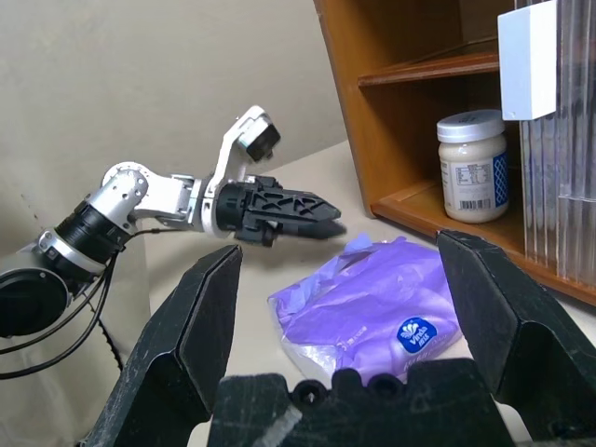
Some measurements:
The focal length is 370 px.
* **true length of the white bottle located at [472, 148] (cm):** 10
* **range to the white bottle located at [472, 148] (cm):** 33
